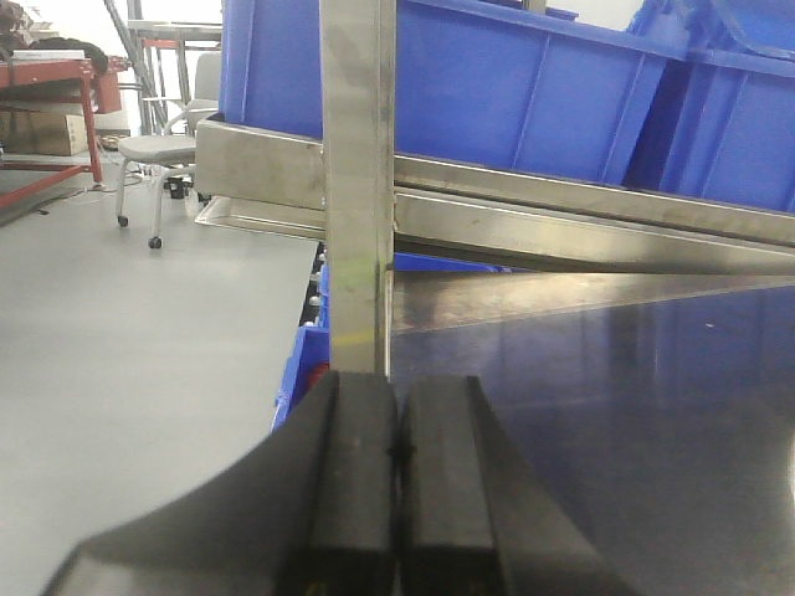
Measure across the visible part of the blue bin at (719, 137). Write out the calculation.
True size: about 14.7 cm
Endpoints: (709, 198), (733, 53)
Apparent size = sqrt((733 - 709)^2 + (198 - 53)^2) = 147 px
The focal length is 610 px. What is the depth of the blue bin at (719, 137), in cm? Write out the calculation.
Depth = focal length * true size / apparent size = 610 * 14.7 / 147 = 61.0 cm
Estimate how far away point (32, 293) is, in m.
2.21
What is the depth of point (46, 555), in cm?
120.9
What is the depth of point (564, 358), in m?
0.43
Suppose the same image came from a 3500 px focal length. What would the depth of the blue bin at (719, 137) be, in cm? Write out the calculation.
Depth = focal length * true size / apparent size = 3500 * 14.7 / 147 = 350.0 cm
